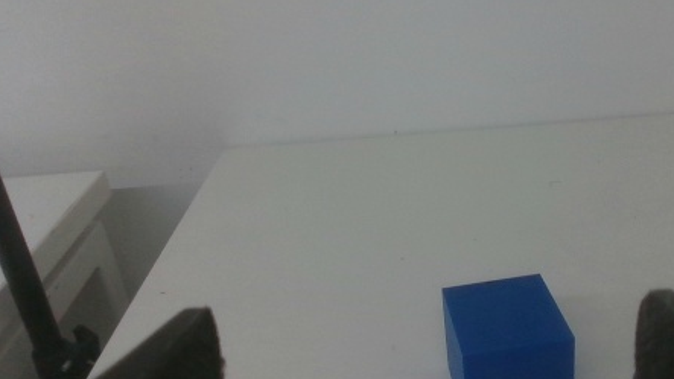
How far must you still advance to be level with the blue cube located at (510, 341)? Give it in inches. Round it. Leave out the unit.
6
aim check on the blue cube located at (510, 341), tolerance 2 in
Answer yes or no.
No.
